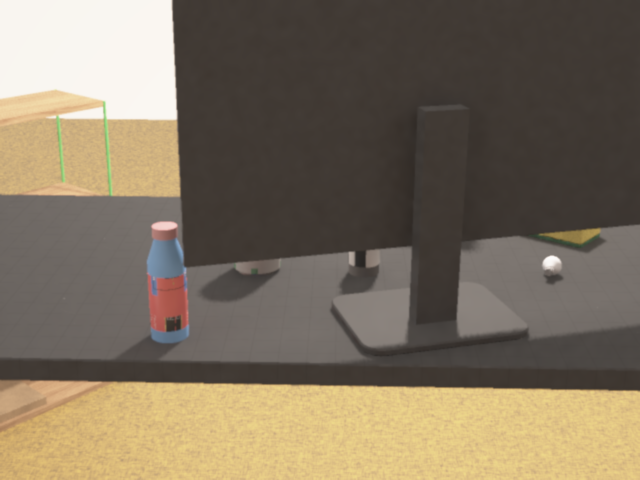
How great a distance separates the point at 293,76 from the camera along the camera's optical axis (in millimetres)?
1071

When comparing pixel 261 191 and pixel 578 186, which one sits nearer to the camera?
pixel 261 191

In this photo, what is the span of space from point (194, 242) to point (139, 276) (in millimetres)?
285

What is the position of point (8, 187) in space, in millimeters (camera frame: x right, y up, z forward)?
(-1459, 246, 4481)

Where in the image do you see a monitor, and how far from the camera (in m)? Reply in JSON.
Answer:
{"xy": [404, 141], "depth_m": 1.135}

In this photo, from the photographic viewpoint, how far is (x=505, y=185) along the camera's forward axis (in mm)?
1192

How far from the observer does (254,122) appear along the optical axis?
107.6 cm

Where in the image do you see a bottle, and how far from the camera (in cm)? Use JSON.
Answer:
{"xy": [167, 285], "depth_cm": 113.6}

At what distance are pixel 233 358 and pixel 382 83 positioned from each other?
1.196ft

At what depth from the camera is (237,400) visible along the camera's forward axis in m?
2.62

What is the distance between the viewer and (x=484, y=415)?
8.382ft

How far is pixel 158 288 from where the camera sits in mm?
1139

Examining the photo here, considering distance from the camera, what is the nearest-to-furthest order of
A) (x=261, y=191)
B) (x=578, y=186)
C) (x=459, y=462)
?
1. (x=261, y=191)
2. (x=578, y=186)
3. (x=459, y=462)

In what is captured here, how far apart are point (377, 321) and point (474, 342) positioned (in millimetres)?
124

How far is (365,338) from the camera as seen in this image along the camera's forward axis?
1.16m

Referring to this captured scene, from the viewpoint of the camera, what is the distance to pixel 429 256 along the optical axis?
116.5 cm

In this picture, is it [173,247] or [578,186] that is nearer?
[173,247]

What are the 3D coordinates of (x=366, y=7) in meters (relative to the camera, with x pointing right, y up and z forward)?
(0.052, 0.259, 1.068)

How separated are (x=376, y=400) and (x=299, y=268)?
4.289ft
